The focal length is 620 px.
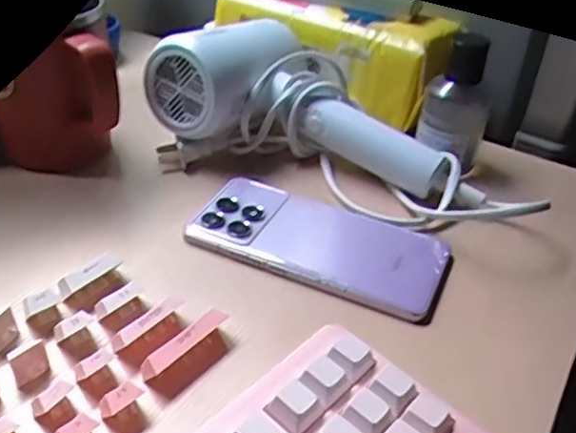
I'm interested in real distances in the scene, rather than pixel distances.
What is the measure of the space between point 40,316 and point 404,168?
0.251 metres

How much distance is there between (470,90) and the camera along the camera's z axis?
1.372 feet

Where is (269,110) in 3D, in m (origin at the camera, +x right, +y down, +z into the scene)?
(-0.013, -0.077, 0.453)

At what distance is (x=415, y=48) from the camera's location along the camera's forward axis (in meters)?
0.452

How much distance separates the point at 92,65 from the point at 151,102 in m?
0.075

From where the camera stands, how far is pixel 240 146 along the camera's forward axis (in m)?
0.461

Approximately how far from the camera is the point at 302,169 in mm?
463

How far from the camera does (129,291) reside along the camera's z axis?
0.328 metres

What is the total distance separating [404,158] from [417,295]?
0.111 m

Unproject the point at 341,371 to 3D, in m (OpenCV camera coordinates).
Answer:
(0.023, 0.067, 0.269)

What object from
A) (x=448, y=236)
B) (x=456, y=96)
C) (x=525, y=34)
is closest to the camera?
(x=448, y=236)

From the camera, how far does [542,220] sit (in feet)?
1.373

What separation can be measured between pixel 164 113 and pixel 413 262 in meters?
0.208

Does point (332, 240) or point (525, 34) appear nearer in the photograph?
point (332, 240)

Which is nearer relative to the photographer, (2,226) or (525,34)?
(2,226)

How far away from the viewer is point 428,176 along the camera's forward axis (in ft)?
1.366

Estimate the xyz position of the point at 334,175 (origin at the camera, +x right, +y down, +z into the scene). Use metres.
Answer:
(0.034, -0.029, 0.453)

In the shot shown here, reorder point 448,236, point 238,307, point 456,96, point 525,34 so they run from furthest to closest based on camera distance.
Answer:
point 525,34, point 456,96, point 448,236, point 238,307

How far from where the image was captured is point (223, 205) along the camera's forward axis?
0.403 meters

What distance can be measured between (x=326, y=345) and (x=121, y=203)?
0.654ft

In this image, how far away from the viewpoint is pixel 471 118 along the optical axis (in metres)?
0.424

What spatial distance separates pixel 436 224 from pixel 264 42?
0.632 feet

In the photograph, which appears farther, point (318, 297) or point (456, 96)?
point (456, 96)
